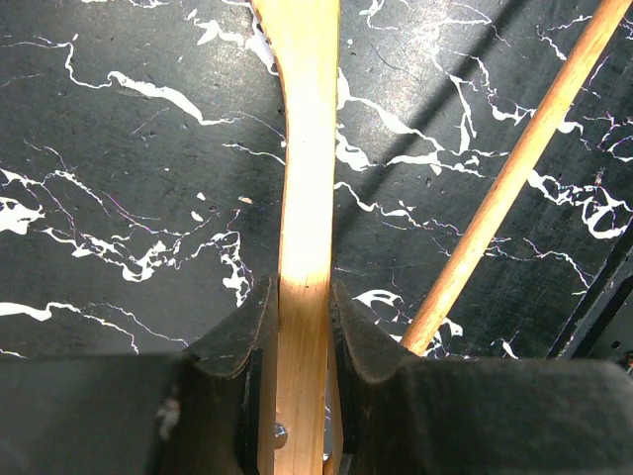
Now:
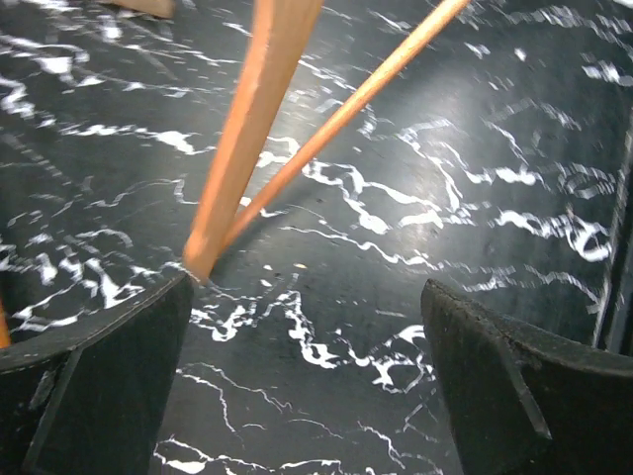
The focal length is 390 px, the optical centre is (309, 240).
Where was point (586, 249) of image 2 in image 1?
[597, 226]
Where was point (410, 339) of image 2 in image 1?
[369, 303]
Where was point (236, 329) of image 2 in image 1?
[153, 268]
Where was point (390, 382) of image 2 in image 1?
hidden
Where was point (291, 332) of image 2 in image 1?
[225, 280]
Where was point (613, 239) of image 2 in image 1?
[632, 217]
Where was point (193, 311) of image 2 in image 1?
[94, 240]
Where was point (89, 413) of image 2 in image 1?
on the gripper
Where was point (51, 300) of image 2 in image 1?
out of view
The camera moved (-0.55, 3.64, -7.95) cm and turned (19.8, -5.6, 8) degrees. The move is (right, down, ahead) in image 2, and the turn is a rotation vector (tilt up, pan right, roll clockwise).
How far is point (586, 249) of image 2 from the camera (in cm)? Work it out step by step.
In image 1: (597, 226)
Lens distortion: small
Without the rotation = (597, 226) rotated by (-19.8, 5.6, -8) degrees = (676, 320)
Shift in x = 676 - 586 = 90 px
Pixels from centre = 676 - 309 = 367 px
Depth = (focal length × move right - pixels from centre × move ahead) / shift = (390 × (-0.55) - 367 × (-7.95)) / 90 = (-214.5 - (-2917.65)) / 90 = 2703.15 / 90 = 30.0 cm
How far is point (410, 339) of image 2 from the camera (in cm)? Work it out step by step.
In image 1: (369, 303)
Lens distortion: small
Without the rotation = (369, 303) rotated by (-19.8, 5.6, -8) degrees = (439, 445)
Shift in y = 445 - 339 = 106 px
Pixels from centre = 445 - 240 = 205 px
Depth = (focal length × move down - pixels from centre × move ahead) / shift = (390 × 3.64 - 205 × (-7.95)) / 106 = (1419.6 - (-1629.75)) / 106 = 3049.35 / 106 = 28.8 cm
